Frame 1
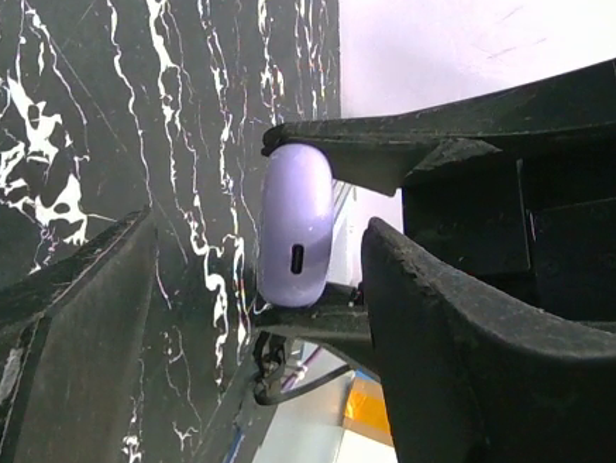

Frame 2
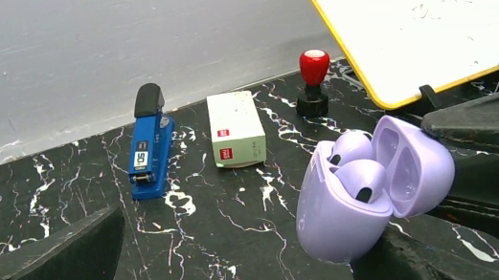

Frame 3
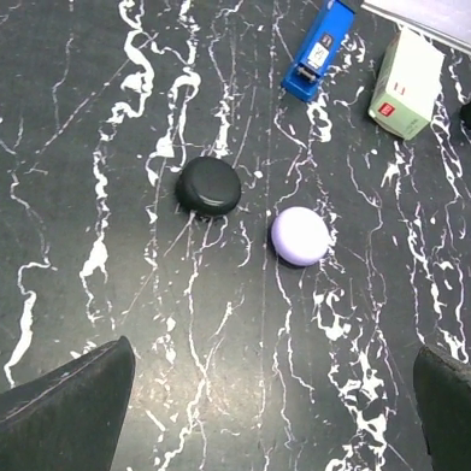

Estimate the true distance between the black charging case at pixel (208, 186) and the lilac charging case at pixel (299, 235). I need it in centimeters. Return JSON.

{"result_cm": 8.0}

